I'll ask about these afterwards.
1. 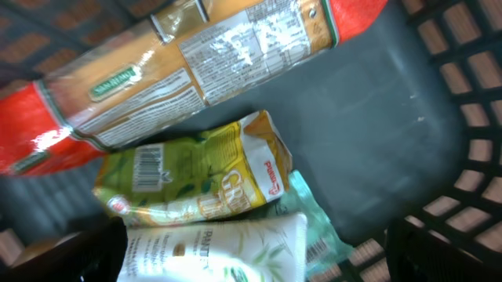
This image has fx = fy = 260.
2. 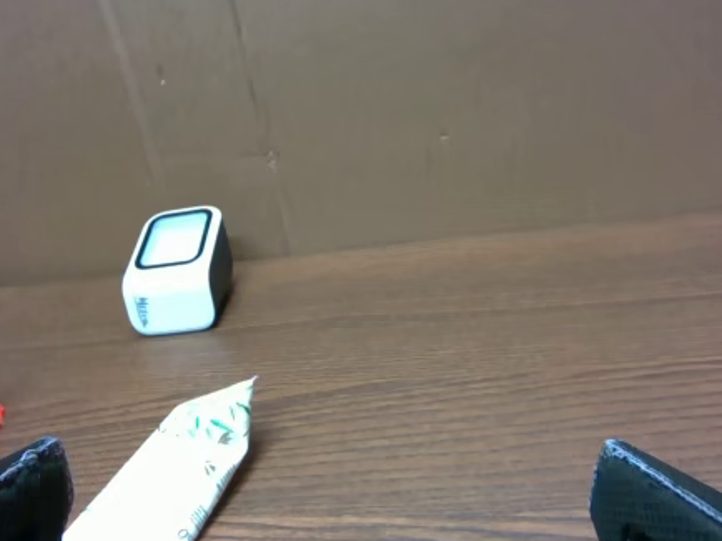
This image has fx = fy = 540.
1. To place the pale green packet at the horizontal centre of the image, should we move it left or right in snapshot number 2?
Right
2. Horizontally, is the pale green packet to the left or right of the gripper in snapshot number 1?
Right
